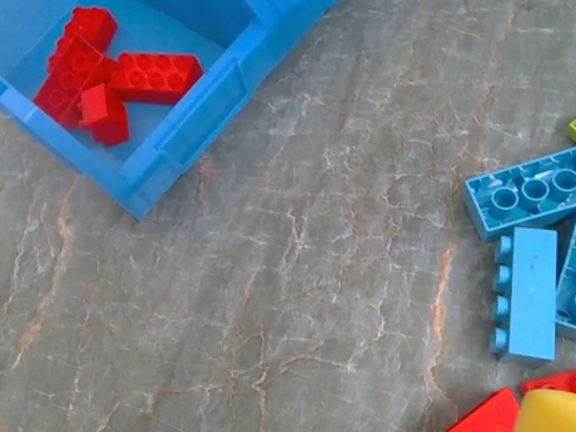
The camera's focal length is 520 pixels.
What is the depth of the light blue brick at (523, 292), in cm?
25.0
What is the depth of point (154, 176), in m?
0.319
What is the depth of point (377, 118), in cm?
34.1
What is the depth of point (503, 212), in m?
0.276
